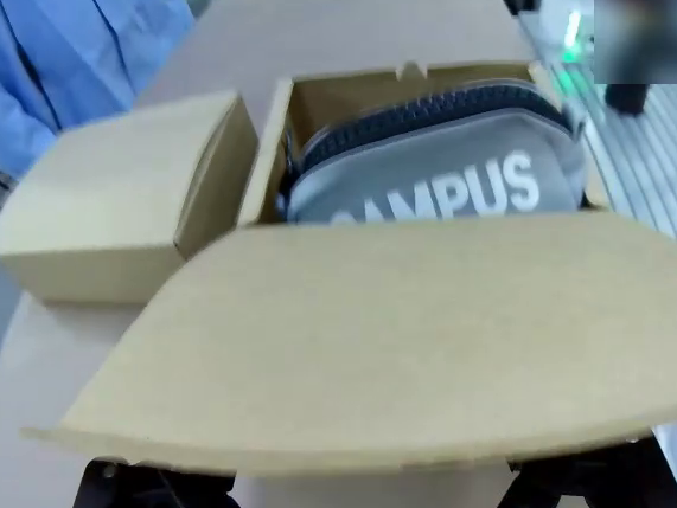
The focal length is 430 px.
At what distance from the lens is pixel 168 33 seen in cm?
70.9

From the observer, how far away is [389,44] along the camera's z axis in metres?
0.562

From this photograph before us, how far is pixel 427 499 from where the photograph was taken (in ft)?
0.791

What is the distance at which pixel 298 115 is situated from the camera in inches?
14.82

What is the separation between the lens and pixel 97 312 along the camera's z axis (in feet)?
1.207

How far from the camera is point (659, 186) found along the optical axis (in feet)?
1.675

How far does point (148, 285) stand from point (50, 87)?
448 mm

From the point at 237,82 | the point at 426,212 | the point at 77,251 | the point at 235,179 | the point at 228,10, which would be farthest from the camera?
the point at 228,10

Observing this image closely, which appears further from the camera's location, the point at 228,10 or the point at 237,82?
the point at 228,10

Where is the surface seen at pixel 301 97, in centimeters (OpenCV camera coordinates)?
(-3.5, -14.8, 38.7)

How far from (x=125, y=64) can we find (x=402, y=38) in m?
0.461

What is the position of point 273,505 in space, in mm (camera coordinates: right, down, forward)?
(-44, 169, 253)

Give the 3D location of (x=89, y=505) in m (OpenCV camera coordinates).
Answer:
(-0.053, 0.053, 0.069)

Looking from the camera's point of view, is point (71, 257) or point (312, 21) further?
point (312, 21)

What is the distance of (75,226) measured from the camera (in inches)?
12.09

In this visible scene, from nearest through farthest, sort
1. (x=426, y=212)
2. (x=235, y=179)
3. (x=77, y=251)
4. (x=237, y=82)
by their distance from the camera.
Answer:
1. (x=426, y=212)
2. (x=77, y=251)
3. (x=235, y=179)
4. (x=237, y=82)

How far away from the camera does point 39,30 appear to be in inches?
17.88

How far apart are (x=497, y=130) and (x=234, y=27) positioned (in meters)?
0.654

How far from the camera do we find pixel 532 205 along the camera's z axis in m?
0.228

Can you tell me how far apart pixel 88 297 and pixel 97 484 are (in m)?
0.345

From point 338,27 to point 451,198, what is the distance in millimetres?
502

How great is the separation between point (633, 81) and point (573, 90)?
121 mm

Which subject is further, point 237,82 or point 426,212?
point 237,82
